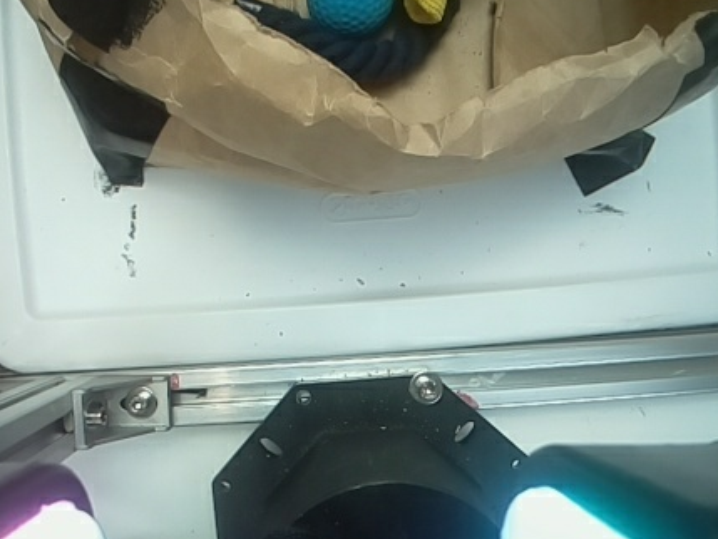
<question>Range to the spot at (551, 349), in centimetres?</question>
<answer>Approximately 29.8 cm</answer>
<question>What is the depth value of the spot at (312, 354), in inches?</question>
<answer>Approximately 11.4 in</answer>
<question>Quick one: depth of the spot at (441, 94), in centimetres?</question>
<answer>Approximately 28.9 cm</answer>
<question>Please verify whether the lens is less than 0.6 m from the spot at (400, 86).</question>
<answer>Yep</answer>
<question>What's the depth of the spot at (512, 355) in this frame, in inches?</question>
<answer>Approximately 11.6 in</answer>
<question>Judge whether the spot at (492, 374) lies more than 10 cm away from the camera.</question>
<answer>Yep</answer>
